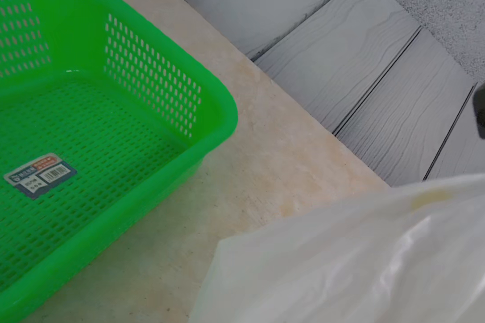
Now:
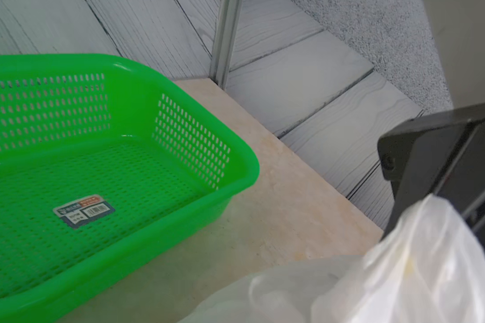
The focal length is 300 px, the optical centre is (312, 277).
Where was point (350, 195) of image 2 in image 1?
[336, 131]
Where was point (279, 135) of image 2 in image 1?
[253, 57]
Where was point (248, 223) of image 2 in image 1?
[230, 175]
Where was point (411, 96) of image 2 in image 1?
[408, 8]
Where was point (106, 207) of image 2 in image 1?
[66, 169]
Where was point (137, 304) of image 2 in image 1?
[121, 280]
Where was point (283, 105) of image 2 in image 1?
[256, 17]
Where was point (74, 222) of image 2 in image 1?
[32, 191]
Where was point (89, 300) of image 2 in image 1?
[68, 280]
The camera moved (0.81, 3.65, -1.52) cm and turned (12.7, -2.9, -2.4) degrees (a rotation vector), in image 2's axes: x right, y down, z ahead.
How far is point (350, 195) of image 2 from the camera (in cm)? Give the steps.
Match in image 1: (336, 131)
Lens distortion: small, but non-square pixels can throw off triangulation
Estimated depth ~ 74.1 cm
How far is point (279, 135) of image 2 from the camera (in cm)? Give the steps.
Match in image 1: (253, 57)
Lens distortion: small, but non-square pixels can throw off triangulation
Estimated depth ~ 73.6 cm
